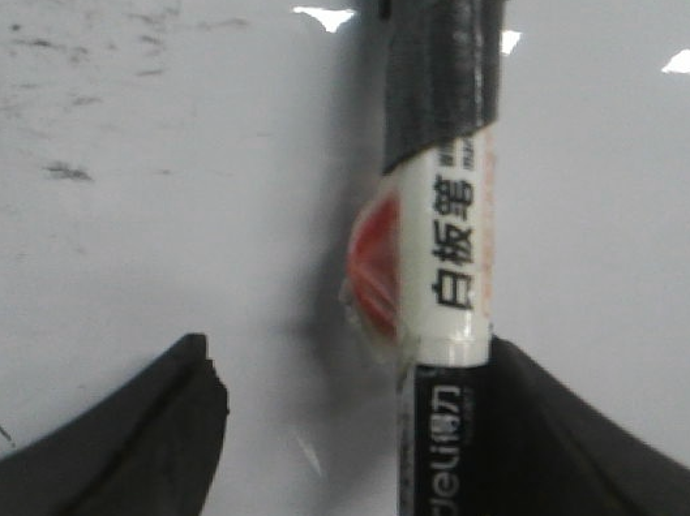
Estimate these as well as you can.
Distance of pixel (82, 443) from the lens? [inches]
About 3.2 in.
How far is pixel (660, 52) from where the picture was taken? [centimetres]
About 12.9 cm.
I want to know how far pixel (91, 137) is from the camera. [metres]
About 0.119 m.
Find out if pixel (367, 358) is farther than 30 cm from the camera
No.
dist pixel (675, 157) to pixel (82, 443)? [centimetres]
About 12.5 cm.
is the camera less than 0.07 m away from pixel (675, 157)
No.
